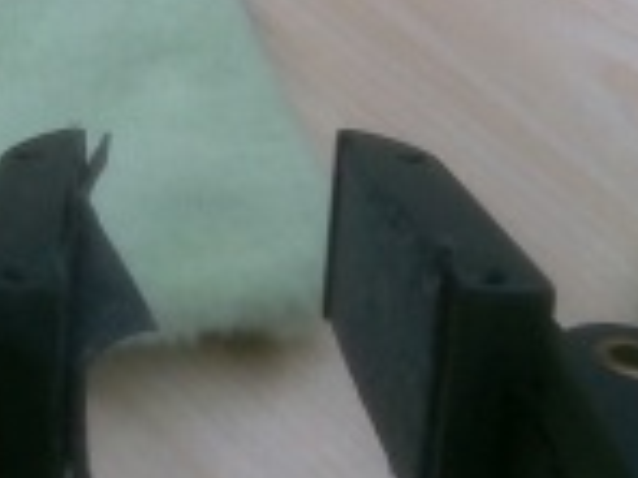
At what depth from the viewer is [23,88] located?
0.566ft

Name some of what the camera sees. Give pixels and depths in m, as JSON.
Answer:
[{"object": "plain light-green mitten", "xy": [118, 32], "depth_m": 0.180}]

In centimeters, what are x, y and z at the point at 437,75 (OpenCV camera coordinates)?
(2.4, -3.4, 20.3)

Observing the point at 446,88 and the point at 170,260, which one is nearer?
the point at 170,260

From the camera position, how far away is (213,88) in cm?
17.9

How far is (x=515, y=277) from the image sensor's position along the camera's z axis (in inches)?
3.09

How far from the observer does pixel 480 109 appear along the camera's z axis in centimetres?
19.9

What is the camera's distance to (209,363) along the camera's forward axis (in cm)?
16.8

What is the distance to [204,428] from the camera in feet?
0.53

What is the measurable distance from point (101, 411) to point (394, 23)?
0.344 feet

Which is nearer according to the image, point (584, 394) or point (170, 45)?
point (584, 394)

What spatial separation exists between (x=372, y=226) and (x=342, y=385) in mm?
81

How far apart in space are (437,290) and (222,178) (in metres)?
0.10

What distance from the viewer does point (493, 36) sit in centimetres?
20.9

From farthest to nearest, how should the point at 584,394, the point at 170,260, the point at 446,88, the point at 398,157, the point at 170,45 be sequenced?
the point at 446,88
the point at 170,45
the point at 170,260
the point at 398,157
the point at 584,394

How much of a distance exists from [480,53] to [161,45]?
6.9 centimetres

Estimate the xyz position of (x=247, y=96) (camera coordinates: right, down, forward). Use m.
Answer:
(-0.014, -0.027, 0.180)

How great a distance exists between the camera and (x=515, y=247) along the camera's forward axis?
83 millimetres
